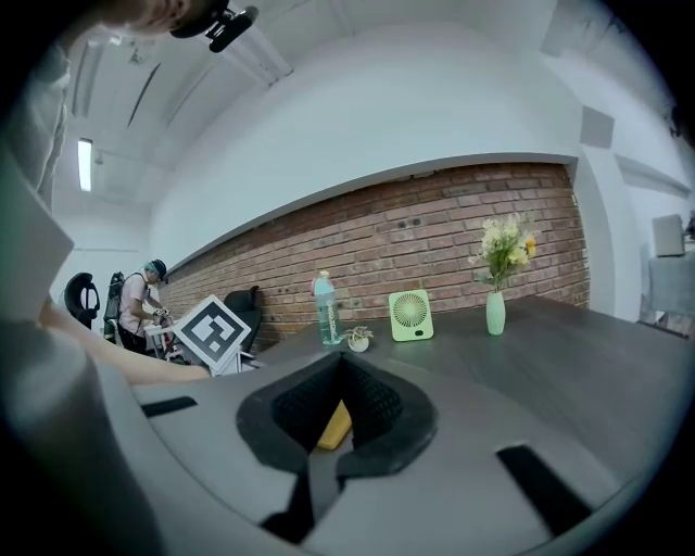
**Guess how far point (427, 280) is from the lens.
A: 124.1cm B: 71.6cm**
B

**At what distance from the camera does point (253, 272) appear?
A: 107.8cm B: 215.2cm**
A

**Quick sanity check: point (299, 346) more than 100cm out from the camera?
A: No B: Yes**
A

**i need the depth for point (321, 291)
A: 117.5cm B: 240.7cm C: 57.3cm D: 493.2cm**
C

**How far into the scene is point (380, 269), counting from the camera?
A: 147.8cm B: 78.8cm C: 277.2cm**
B

**Can you tell me which is farther away, point (383, 143) or point (236, 168)?
A: point (383, 143) B: point (236, 168)**
B

**How far would I have to move to get from point (236, 168) to point (427, 280) in a straight line?
A: 291.5cm B: 146.5cm**
B

